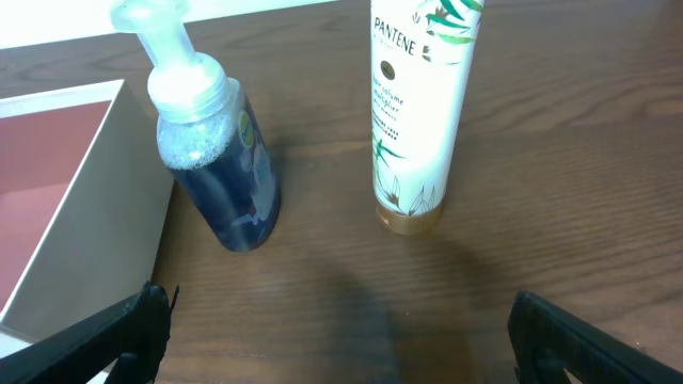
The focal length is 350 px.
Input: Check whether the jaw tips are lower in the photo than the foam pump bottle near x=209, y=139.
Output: Yes.
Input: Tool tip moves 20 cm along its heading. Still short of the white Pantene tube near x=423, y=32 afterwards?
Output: No.
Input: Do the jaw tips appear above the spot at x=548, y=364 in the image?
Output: Yes.
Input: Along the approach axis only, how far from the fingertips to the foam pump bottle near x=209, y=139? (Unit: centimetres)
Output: Close to 11.1 cm.
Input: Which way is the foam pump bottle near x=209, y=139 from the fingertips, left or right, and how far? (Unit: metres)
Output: Looks like 0.071 m to the left.
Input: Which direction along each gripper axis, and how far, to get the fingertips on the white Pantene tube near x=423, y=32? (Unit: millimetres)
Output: The gripper should go 34 mm to the right, 71 mm up and 81 mm forward.
